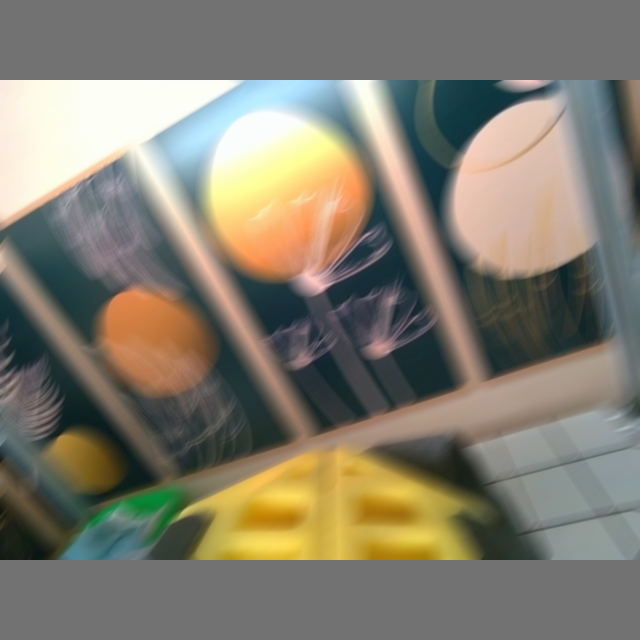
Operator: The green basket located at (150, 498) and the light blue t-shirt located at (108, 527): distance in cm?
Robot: 10.0 centimeters
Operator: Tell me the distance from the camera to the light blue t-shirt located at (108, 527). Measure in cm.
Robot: 87.4 centimeters
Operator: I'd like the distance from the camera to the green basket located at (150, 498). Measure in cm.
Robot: 91.1 centimeters
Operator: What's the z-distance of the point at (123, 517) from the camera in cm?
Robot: 90.6 centimeters
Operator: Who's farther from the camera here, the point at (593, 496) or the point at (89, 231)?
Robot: the point at (89, 231)
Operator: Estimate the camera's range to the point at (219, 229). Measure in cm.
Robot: 65.4 centimeters
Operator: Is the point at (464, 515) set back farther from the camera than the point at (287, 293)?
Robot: no
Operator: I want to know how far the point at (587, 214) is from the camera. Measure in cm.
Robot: 57.9 centimeters
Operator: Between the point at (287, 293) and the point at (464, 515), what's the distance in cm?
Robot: 63.8 centimeters
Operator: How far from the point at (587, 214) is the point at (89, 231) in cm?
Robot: 80.2 centimeters
